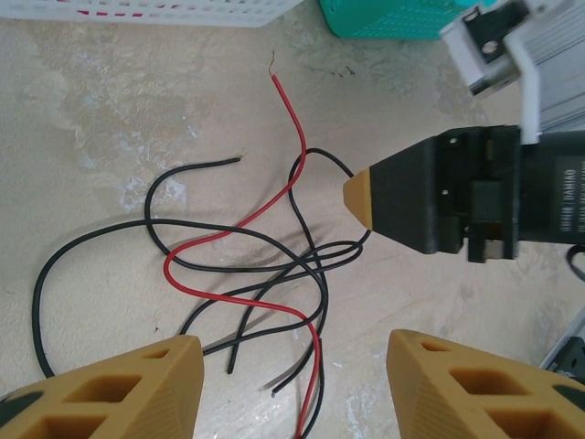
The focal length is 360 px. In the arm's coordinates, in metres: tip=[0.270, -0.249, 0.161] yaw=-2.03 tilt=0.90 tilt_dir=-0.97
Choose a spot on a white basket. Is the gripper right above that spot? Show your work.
White basket: pixel (202, 13)
Spot straight below the gripper: (164, 335)
Error right in the image ≈ -0.006 m, ignoring height (the point only appears right of the landing spot because of the viewpoint)
Error up in the image ≈ 0.208 m
Image right, in the arm's axes = (cos(yaw), sin(yaw)) = (cos(-2.03), sin(-2.03)) = (-0.443, -0.896)
Image up, in the arm's axes = (-sin(yaw), cos(yaw)) = (0.896, -0.443)
Move = error right × image right + error up × image up = -0.006 × (-0.443, -0.896) + 0.208 × (0.896, -0.443) = (0.189, -0.087) m
Goal = tip + move = (0.270, -0.249) + (0.189, -0.087) = (0.459, -0.336) m
Length of the move = √(0.189² + (-0.087)²) = 0.208 m
Lined up (within 0.02 m)? 0.208 ≥ 0.02, so no
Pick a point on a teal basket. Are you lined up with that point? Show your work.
Teal basket: pixel (352, 18)
Spot straight below the gripper: (164, 335)
Error right in the image ≈ 0.125 m
Error up in the image ≈ 0.269 m
Image right, in the arm's axes = (cos(yaw), sin(yaw)) = (cos(-2.03), sin(-2.03)) = (-0.443, -0.896)
Image up, in the arm's axes = (-sin(yaw), cos(yaw)) = (0.896, -0.443)
Move = error right × image right + error up × image up = 0.125 × (-0.443, -0.896) + 0.269 × (0.896, -0.443) = (0.186, -0.231) m
Goal = tip + move = (0.270, -0.249) + (0.186, -0.231) = (0.456, -0.480) m
Length of the move = √(0.186² + (-0.231)²) = 0.297 m
Lined up (within 0.02 m)? 0.297 ≥ 0.02, so no
